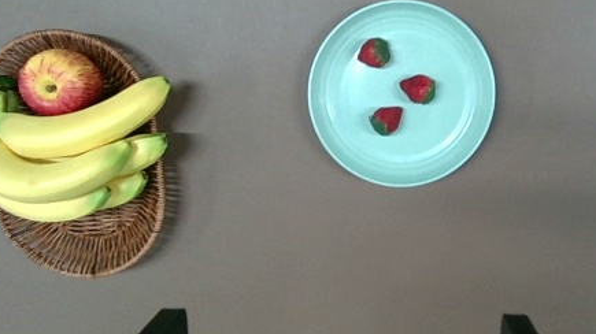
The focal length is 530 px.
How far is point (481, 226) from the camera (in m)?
0.61
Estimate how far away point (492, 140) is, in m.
0.59
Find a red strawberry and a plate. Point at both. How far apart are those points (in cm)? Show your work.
Red strawberry: at (376, 49), depth: about 54.8 cm
Plate: at (439, 134), depth: about 58.5 cm
Difference in the image plane: about 11.1 cm
Depth difference = 58.5 - 54.8 = 3.7 cm
Total distance = sqrt(difference in the image plane^2 + depth difference^2) = sqrt(11.1^2 + 3.7^2) = 11.7 cm
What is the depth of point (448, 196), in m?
0.60
